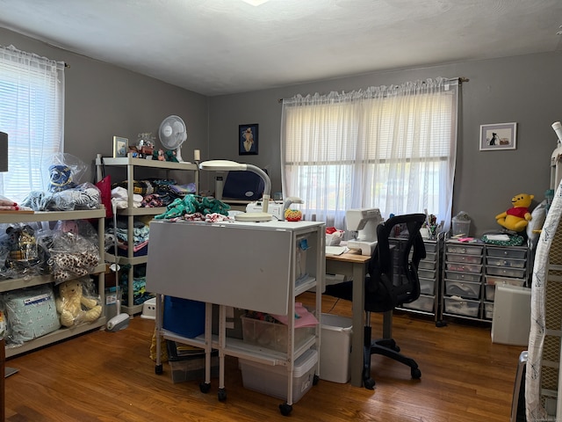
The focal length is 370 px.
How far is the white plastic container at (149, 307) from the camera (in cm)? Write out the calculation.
Edges: (151, 298), (150, 319)
True size ≈ 19.6 cm
Size in the image = √((151 − 150)² + (319 − 298)²) = 21 px
Distance from the camera = focal length × true size ÷ size in the image = 370 × 19.6 ÷ 21 = 345.3 cm
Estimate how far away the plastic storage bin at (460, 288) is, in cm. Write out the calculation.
Edges: (444, 287), (480, 291)
True size ≈ 31.9 cm
Size in the image = √((480 − 444)² + (291 − 287)²) = 36 px
Distance from the camera = focal length × true size ÷ size in the image = 370 × 31.9 ÷ 36 = 327.9 cm
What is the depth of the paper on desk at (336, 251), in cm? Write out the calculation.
Edges: (325, 249), (348, 249)
True size ≈ 15.1 cm
Size in the image = 348 − 325 = 23 px
Distance from the camera = focal length × true size ÷ size in the image = 370 × 15.1 ÷ 23 = 242.9 cm
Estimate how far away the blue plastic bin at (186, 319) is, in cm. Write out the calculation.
Edges: (183, 298), (183, 337)
True size ≈ 23.0 cm
Size in the image = 337 − 298 = 39 px
Distance from the camera = focal length × true size ÷ size in the image = 370 × 23.0 ÷ 39 = 218.2 cm
